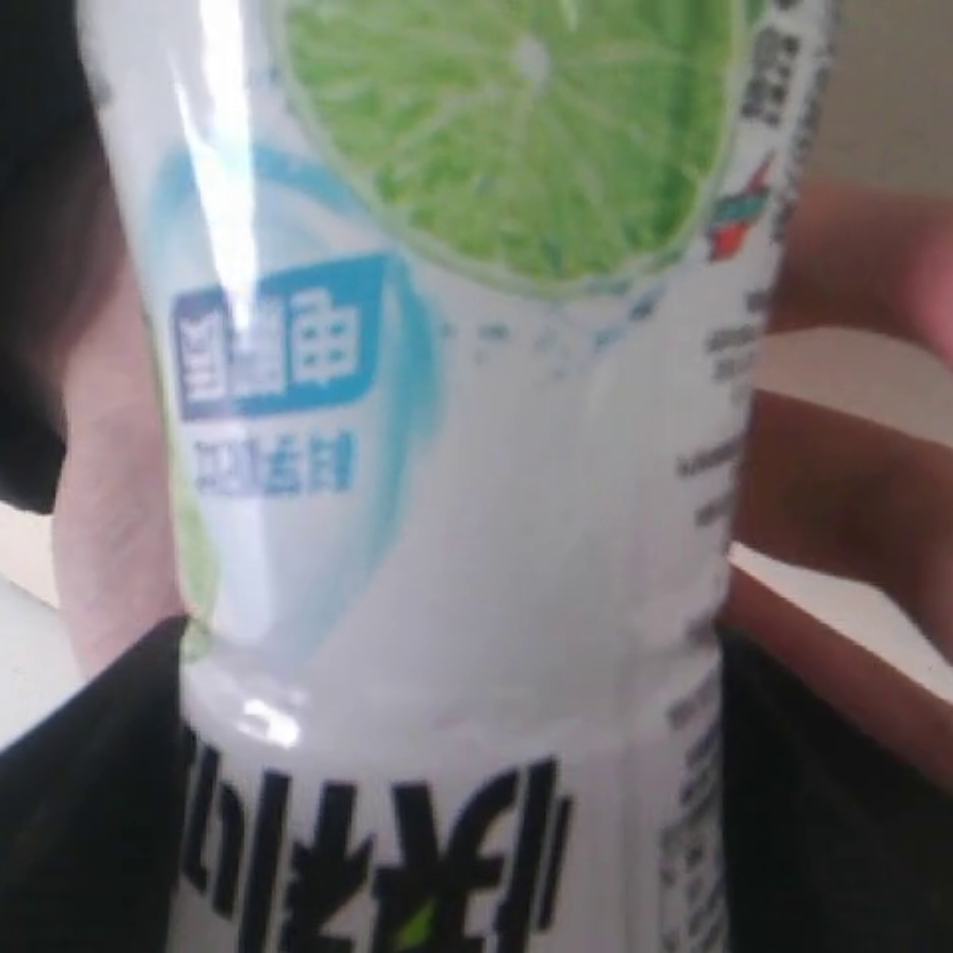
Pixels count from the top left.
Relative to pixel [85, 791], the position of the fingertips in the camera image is higher.
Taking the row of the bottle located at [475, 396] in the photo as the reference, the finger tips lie below it.
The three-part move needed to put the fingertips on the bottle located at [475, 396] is 0.0 cm to the right, 4.7 cm up and 2.7 cm back.
